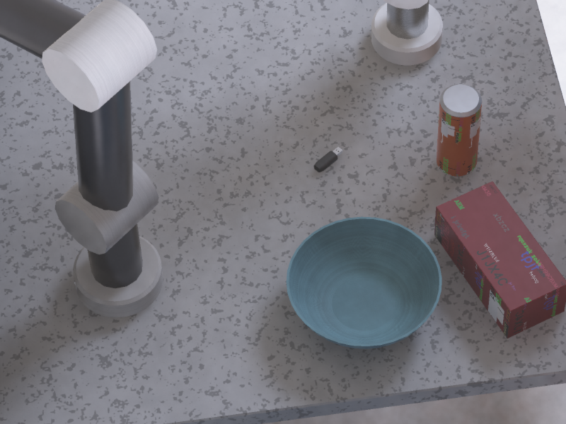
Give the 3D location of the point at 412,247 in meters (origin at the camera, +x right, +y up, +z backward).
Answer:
(0.162, -0.045, -2.665)

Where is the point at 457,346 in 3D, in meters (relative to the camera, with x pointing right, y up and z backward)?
(0.214, -0.166, -2.628)

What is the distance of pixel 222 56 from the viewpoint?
290.4cm

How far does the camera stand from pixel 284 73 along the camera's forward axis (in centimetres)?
288.5

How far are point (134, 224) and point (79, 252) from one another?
0.156m

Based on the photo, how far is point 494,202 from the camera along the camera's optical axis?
2675 mm

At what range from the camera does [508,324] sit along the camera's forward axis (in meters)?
2.608

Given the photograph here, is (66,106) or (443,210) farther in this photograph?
(66,106)

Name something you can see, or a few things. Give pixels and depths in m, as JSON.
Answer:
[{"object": "plug", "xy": [327, 160], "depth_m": 2.783}, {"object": "box", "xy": [500, 259], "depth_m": 2.625}]

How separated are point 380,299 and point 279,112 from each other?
329mm

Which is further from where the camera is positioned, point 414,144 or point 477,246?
point 414,144

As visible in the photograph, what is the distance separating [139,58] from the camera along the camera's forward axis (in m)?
2.289

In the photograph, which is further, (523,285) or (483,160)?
(483,160)

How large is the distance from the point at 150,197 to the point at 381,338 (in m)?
0.337

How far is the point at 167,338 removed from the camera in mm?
2645

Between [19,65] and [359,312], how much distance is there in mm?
610

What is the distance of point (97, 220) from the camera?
2.502 meters

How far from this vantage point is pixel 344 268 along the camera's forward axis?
8.822 ft
